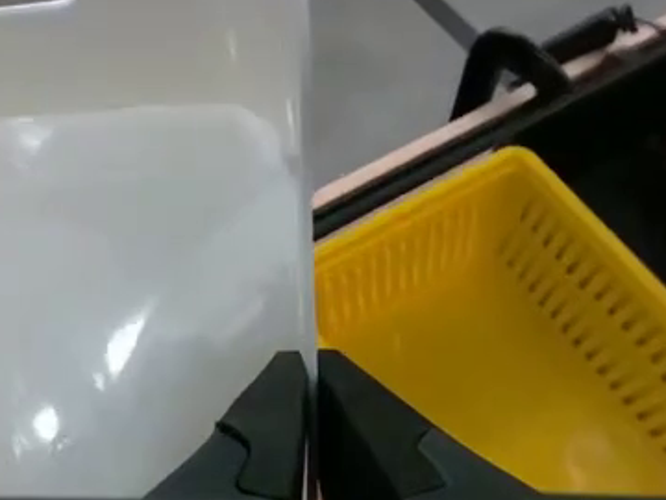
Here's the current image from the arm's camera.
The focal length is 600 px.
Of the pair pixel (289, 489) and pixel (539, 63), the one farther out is pixel (539, 63).
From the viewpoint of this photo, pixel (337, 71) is 1.640 m away.
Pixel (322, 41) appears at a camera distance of 1.697 m.
